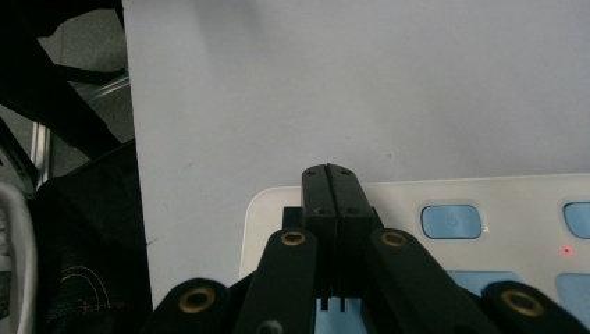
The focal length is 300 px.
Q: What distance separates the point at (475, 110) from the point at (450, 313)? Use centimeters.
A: 12.5
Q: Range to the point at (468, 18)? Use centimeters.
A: 16.6
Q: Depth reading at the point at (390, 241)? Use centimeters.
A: 6.8
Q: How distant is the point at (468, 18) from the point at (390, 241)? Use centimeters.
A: 15.7
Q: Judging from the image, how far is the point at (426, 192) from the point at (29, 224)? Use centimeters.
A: 31.3
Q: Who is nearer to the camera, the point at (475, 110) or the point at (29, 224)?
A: point at (475, 110)
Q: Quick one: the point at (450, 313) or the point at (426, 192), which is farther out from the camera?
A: point at (426, 192)
